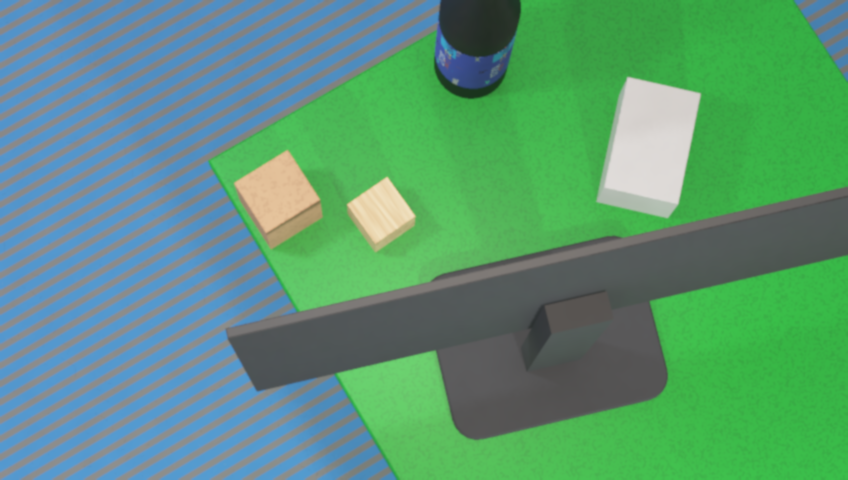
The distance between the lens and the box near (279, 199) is 1.83 metres.
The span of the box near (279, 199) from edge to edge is 0.06 metres.
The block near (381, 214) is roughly 0.05 metres across.
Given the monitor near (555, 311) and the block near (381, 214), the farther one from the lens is the block.
